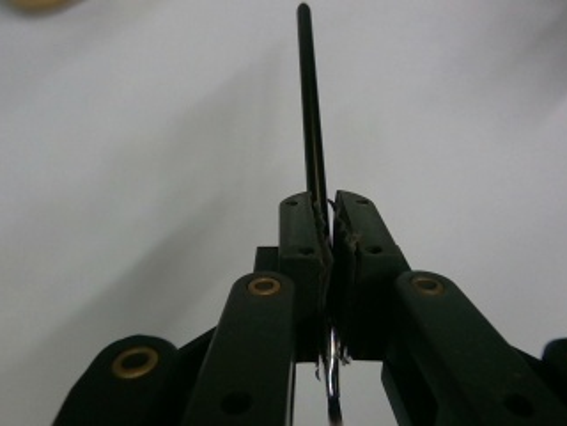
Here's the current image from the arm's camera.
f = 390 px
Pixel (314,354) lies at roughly eight centimetres from the camera.
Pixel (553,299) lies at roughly twenty-one centimetres from the camera.
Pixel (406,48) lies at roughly twenty-four centimetres from the camera.
